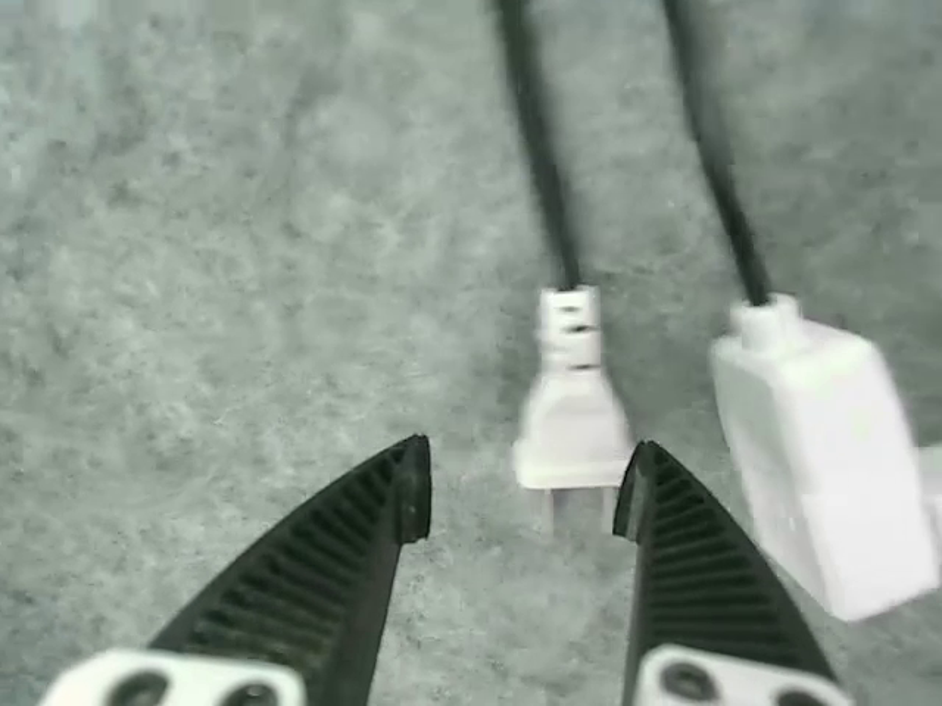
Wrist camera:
the socket block, width
Use centimetres. Digits only.
Answer: 3.3
Compare the depth of the socket block and the plug; which is closer to the camera?
Answer: socket block
The socket block length? Use centimetres. Digits only.
Answer: 5.8
How distant is the plug seen at (573, 427) from the socket block seen at (824, 471)? Use centimetres. Digits only.
Answer: 4.6
